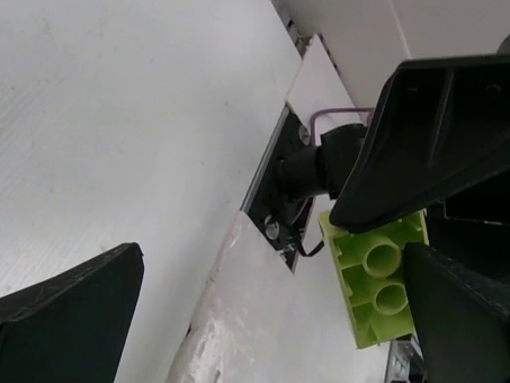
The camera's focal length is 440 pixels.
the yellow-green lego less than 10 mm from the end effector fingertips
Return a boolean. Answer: False
